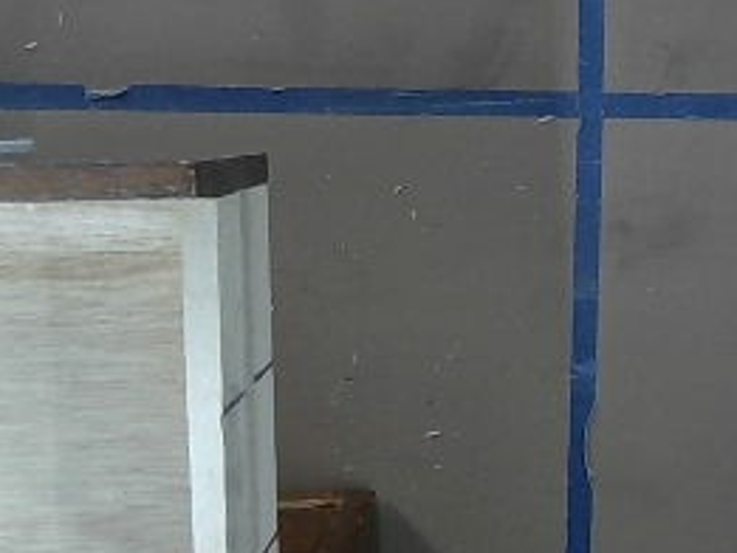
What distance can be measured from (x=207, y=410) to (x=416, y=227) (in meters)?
0.174

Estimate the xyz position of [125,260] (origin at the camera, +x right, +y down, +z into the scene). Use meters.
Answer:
(-0.069, -0.005, 0.398)

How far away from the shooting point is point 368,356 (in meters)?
0.520

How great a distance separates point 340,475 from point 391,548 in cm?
3.6

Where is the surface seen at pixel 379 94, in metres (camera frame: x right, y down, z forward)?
(0.004, -0.069, 0.498)

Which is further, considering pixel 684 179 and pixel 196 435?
pixel 684 179

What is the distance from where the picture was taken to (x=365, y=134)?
502 mm

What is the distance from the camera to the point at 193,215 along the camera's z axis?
1.134 feet

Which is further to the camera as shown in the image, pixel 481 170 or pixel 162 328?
pixel 481 170

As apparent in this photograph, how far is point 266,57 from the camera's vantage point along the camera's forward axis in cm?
50.1

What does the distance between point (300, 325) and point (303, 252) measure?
29mm

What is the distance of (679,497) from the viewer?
0.514 metres

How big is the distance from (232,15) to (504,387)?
175 millimetres

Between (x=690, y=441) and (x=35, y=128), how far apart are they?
27.9cm

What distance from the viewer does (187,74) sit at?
506 mm

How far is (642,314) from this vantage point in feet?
1.644

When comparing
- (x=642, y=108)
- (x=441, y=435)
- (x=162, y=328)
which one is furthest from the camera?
(x=441, y=435)

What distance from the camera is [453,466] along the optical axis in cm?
52.4

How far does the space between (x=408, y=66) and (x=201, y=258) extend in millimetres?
174

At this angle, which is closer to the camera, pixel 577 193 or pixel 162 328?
pixel 162 328

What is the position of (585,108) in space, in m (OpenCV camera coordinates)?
(0.081, -0.063, 0.488)

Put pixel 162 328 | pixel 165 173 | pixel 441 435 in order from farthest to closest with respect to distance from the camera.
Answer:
pixel 441 435 → pixel 162 328 → pixel 165 173

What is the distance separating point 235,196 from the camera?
0.365 metres
